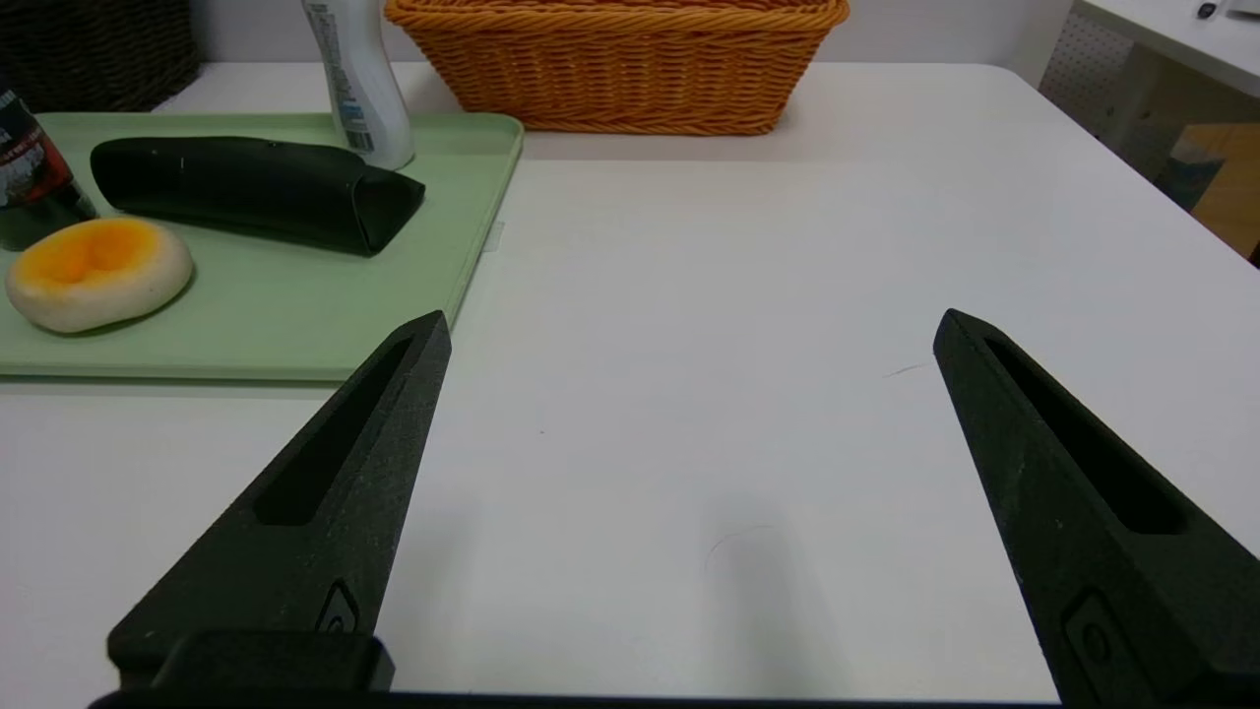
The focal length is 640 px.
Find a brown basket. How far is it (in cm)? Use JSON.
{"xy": [579, 65], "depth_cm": 41.0}
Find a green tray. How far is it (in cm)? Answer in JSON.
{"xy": [286, 311], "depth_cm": 29.6}
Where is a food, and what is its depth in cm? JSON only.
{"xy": [106, 267], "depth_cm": 28.9}
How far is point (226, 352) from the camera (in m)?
0.277
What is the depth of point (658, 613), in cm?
19.0
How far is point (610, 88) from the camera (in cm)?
42.4
